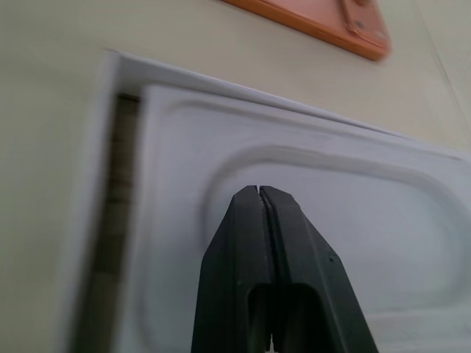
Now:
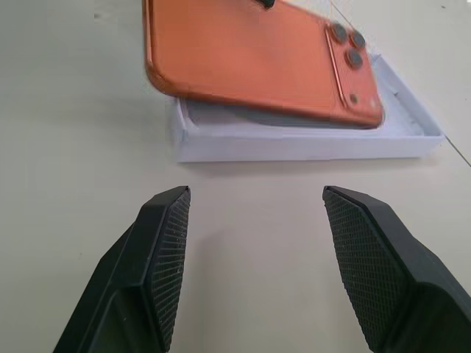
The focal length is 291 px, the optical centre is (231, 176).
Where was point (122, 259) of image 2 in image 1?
on the gripper
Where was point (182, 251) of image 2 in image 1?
on the gripper
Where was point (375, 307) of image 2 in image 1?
on the gripper
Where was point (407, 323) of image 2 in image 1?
on the gripper
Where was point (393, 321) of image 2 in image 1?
on the gripper
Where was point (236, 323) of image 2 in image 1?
out of view
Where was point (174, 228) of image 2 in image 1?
on the gripper
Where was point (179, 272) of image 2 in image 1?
on the gripper
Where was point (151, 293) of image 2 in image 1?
on the gripper
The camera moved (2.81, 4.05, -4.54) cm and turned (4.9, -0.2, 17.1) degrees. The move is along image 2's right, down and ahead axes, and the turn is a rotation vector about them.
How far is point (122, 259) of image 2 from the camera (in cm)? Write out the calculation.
Same point in image 1: it moves with the camera, so can't triangulate
Depth by eye: about 6.2 cm
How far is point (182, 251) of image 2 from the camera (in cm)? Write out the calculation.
Same point in image 1: it moves with the camera, so can't triangulate
Depth by eye: about 8.4 cm
